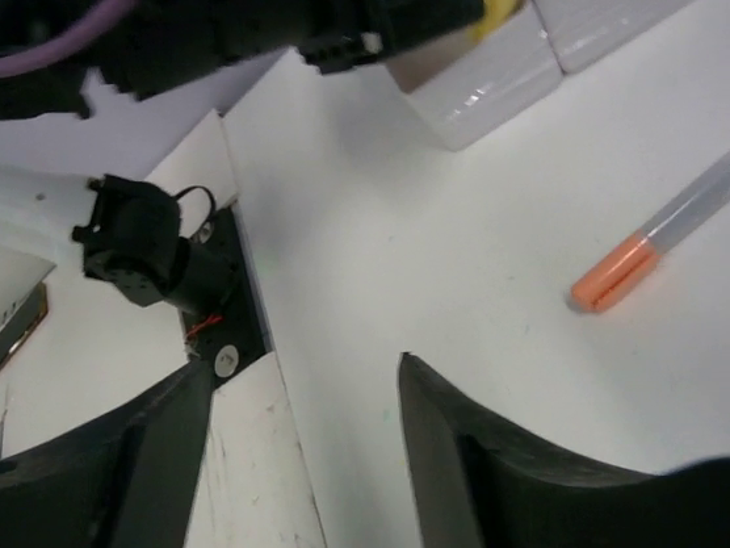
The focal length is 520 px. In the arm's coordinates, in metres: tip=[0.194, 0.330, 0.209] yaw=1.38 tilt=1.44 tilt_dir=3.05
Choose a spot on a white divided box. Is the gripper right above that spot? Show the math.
White divided box: at (465, 87)
Spot straight below the gripper: (526, 476)
Gap right in the image ≈ 0.028 m (measured parallel to the ground, though from here the point appears left of the landing spot)
Gap up in the image ≈ 0.237 m
Image right, in the arm's axes = (cos(yaw), sin(yaw)) = (cos(1.38), sin(1.38)) = (0.190, 0.982)
Image up, in the arm's axes = (-sin(yaw), cos(yaw)) = (-0.982, 0.190)
Move = gap right × image right + gap up × image up = 0.028 × (0.190, 0.982) + 0.237 × (-0.982, 0.190) = (-0.227, 0.073) m
New position = tip + move = (0.194, 0.330) + (-0.227, 0.073) = (-0.033, 0.403) m
Distance to move = √((-0.227)² + 0.073²) = 0.238 m
Lined up (within 0.02 m)? 0.238 ≥ 0.02, so no
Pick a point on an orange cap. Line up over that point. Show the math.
Orange cap: at (633, 258)
Spot straight below the gripper: (526, 476)
Gap right in the image ≈ 0.083 m
Gap up in the image ≈ 0.098 m
Image right, in the arm's axes = (cos(yaw), sin(yaw)) = (cos(1.38), sin(1.38)) = (0.190, 0.982)
Image up, in the arm's axes = (-sin(yaw), cos(yaw)) = (-0.982, 0.190)
Move = gap right × image right + gap up × image up = 0.083 × (0.190, 0.982) + 0.098 × (-0.982, 0.190) = (-0.080, 0.100) m
New position = tip + move = (0.194, 0.330) + (-0.080, 0.100) = (0.114, 0.430) m
Distance to move = √((-0.080)² + 0.100²) = 0.128 m
Lined up to begin with (within 0.02 m)? 0.128 ≥ 0.02, so no
